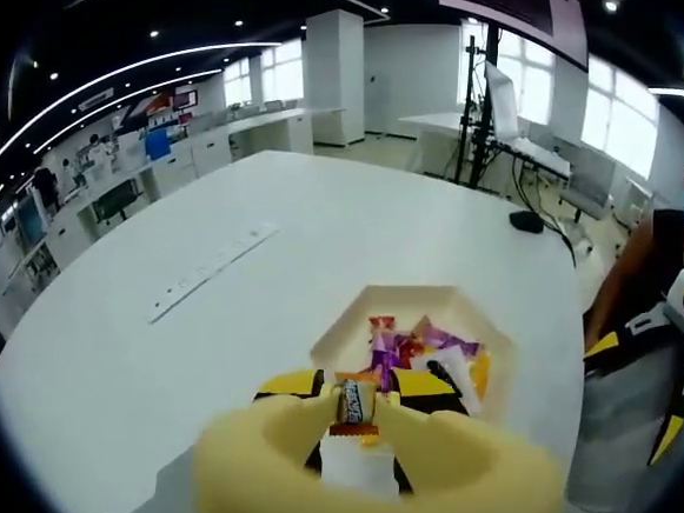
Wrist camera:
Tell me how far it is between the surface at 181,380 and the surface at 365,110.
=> That's roughly 5137 millimetres.
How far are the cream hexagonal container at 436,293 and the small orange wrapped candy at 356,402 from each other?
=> My estimate is 209 millimetres.
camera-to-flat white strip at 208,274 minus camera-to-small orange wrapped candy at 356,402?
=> Roughly 264 millimetres farther from the camera.
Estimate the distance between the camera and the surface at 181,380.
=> Depth: 226 millimetres.
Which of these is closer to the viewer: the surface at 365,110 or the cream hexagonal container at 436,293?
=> The cream hexagonal container at 436,293, it seems.
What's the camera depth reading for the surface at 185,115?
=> 3538 millimetres or so.
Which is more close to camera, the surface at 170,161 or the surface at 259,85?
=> The surface at 170,161, it seems.
